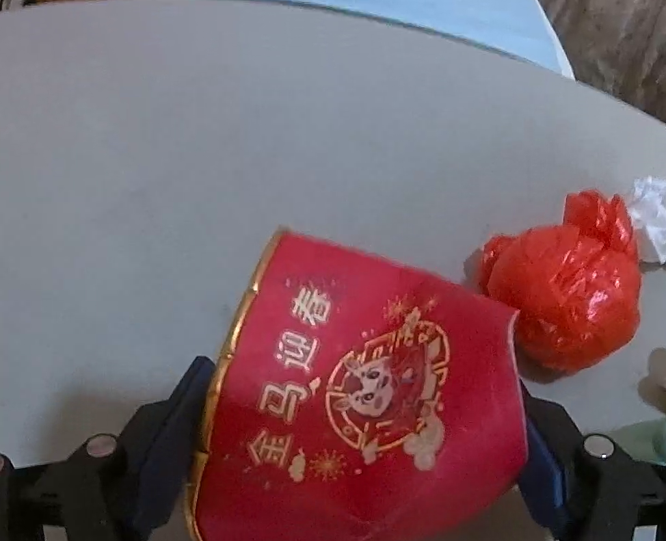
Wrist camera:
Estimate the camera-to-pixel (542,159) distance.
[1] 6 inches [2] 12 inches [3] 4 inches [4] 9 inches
[4]
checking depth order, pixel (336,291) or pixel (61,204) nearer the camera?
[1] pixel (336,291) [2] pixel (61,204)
[1]
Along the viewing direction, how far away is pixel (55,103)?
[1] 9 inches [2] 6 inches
[1]
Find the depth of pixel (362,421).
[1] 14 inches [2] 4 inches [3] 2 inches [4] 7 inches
[2]
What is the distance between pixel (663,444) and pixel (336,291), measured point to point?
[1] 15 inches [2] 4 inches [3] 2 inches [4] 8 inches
[2]
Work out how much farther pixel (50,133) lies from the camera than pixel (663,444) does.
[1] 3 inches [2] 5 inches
[2]
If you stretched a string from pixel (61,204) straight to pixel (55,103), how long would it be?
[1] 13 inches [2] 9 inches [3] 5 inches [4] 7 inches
[3]
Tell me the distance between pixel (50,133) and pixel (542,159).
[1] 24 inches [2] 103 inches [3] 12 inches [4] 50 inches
[3]
